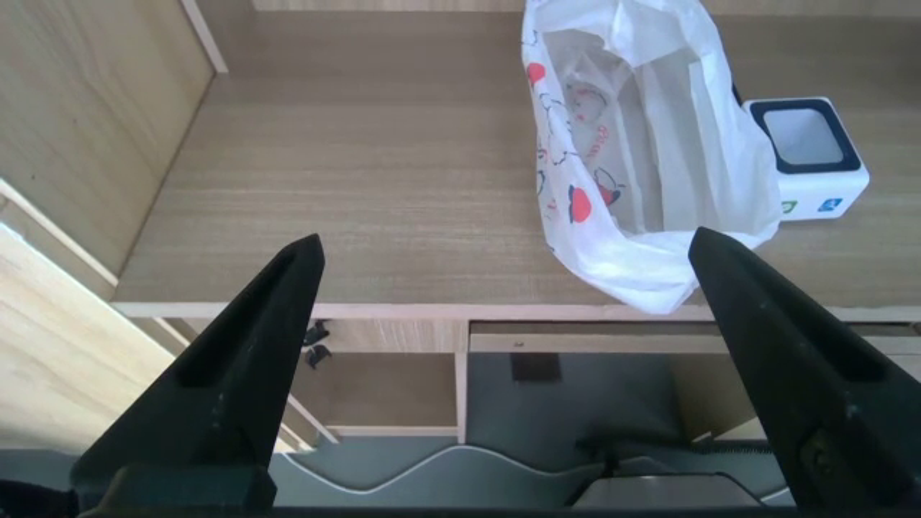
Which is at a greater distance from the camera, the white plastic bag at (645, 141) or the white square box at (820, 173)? The white plastic bag
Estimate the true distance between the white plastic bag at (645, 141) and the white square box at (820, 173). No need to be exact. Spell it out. One hundred sixty-two millimetres
